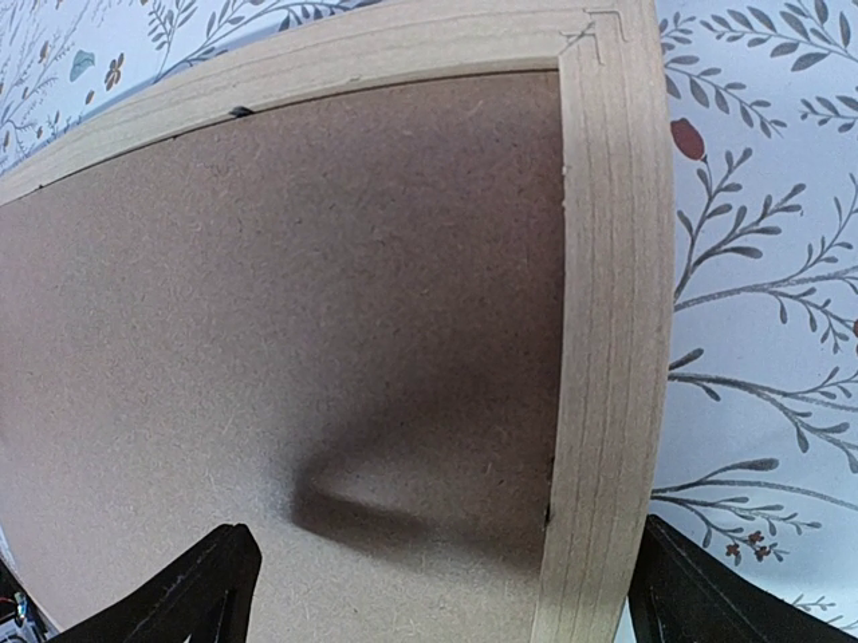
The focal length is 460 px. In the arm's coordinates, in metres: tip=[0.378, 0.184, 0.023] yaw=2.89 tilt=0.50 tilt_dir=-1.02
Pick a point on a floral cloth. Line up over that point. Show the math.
Floral cloth: at (758, 454)
Going straight down, the gripper lands at: (442, 544)
Gap right in the picture ≈ 0.072 m
Gap up in the picture ≈ 0.021 m
Picture right, in the arm's axes = (cos(yaw), sin(yaw)) = (cos(2.89), sin(2.89)) = (-0.969, 0.249)
Picture up, in the arm's axes = (-sin(yaw), cos(yaw)) = (-0.249, -0.969)
Move = gap right · picture right + gap up · picture up = 0.072 · (-0.969, 0.249) + 0.021 · (-0.249, -0.969) = (-0.075, -0.002) m
New position = tip + move = (0.378, 0.184) + (-0.075, -0.002) = (0.303, 0.182) m
Distance to move = √((-0.075)² + (-0.002)²) = 0.075 m
Lined up before the move (within 0.02 m)? 0.075 ≥ 0.02, so no
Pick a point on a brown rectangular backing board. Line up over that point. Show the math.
Brown rectangular backing board: at (282, 320)
Going straight down, the gripper lands at: (442, 544)
Gap right in the picture ≈ -0.038 m
Gap up in the picture ≈ 0.052 m
Picture right, in the arm's axes = (cos(yaw), sin(yaw)) = (cos(2.89), sin(2.89)) = (-0.969, 0.249)
Picture up, in the arm's axes = (-sin(yaw), cos(yaw)) = (-0.249, -0.969)
Move = gap right · picture right + gap up · picture up = -0.038 · (-0.969, 0.249) + 0.052 · (-0.249, -0.969) = (0.024, -0.060) m
New position = tip + move = (0.378, 0.184) + (0.024, -0.060) = (0.402, 0.124) m
Distance to move = √(0.024² + (-0.060)²) = 0.065 m
Lined up before the move (within 0.02 m)? 0.065 ≥ 0.02, so no
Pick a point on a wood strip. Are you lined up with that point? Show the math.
Wood strip: at (611, 90)
Going straight down, the gripper lands at: (442, 544)
Gap right in the picture ≈ 0.037 m
Gap up in the picture ≈ 0.096 m
Picture right, in the arm's axes = (cos(yaw), sin(yaw)) = (cos(2.89), sin(2.89)) = (-0.969, 0.249)
Picture up, in the arm's axes = (-sin(yaw), cos(yaw)) = (-0.249, -0.969)
Move = gap right · picture right + gap up · picture up = 0.037 · (-0.969, 0.249) + 0.096 · (-0.249, -0.969) = (-0.060, -0.084) m
New position = tip + move = (0.378, 0.184) + (-0.060, -0.084) = (0.318, 0.100) m
Distance to move = √((-0.060)² + (-0.084)²) = 0.103 m
Lined up (within 0.02 m)? 0.103 ≥ 0.02, so no
